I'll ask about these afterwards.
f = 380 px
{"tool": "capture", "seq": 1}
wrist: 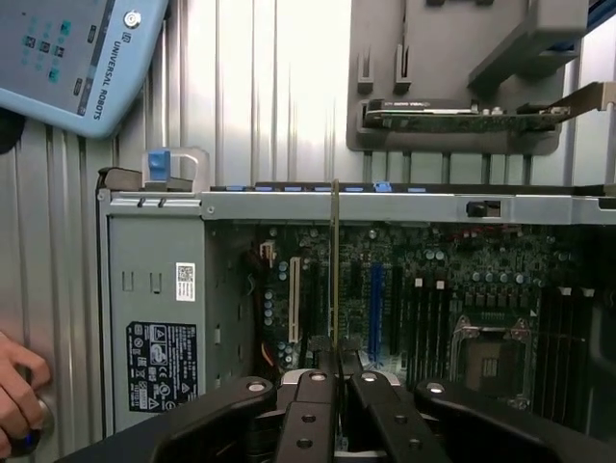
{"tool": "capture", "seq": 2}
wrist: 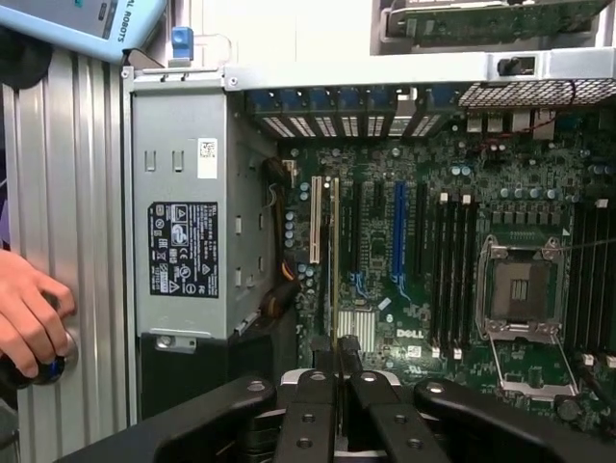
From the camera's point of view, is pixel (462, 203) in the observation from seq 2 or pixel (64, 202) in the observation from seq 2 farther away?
Pixel (64, 202) in the observation from seq 2
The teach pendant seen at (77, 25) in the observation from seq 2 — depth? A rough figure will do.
39 cm
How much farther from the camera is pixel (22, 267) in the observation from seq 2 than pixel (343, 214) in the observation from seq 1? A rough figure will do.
20 cm
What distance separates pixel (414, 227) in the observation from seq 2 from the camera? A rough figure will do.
37 cm
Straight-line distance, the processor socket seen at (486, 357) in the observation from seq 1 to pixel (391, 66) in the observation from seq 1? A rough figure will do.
30 cm
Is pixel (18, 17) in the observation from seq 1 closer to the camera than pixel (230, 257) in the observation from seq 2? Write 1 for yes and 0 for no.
0
